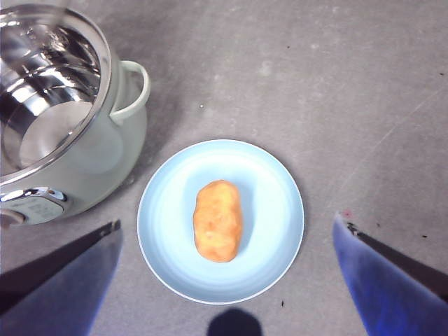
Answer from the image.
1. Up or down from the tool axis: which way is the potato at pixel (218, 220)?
Down.
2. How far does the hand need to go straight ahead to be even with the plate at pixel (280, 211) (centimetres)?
23.3 cm.
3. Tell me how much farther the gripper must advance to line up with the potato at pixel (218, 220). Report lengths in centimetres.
18.3 cm.
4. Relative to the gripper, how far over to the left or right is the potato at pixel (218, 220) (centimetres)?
1.1 cm to the left.
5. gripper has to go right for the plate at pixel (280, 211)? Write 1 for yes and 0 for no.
1
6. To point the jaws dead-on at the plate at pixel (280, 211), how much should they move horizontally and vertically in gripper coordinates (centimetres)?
6.4 cm to the right / 12.2 cm down.
